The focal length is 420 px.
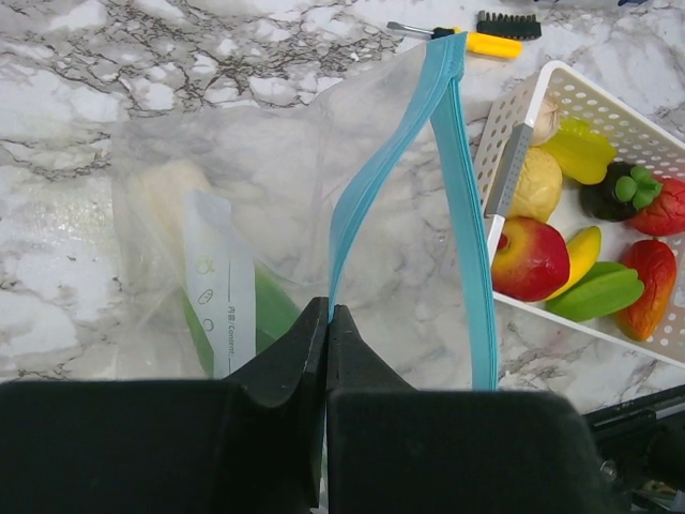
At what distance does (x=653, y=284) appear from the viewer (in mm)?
448

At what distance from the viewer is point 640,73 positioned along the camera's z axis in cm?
49.9

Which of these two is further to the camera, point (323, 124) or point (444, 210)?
point (444, 210)

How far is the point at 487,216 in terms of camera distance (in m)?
0.35

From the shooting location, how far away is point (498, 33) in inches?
16.49

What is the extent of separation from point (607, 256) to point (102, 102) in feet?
1.75

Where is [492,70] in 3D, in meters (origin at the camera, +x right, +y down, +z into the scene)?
(0.151, -0.197, 0.427)

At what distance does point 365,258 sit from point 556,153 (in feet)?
0.69

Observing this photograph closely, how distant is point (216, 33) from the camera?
1.104ft

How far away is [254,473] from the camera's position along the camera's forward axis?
4.9cm

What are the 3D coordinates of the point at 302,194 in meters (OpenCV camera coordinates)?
(-0.038, -0.059, 0.368)

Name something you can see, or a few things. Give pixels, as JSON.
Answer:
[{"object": "white-green leek", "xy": [276, 307]}, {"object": "light-blue zipper", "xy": [369, 176]}]

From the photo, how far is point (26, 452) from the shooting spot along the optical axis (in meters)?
0.03

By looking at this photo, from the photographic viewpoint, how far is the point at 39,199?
302 mm

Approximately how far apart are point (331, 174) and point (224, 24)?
14.8 centimetres

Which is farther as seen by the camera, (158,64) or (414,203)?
(414,203)

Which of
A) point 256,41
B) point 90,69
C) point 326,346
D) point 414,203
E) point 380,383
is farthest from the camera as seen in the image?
point 414,203

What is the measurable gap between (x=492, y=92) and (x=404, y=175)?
0.444 ft
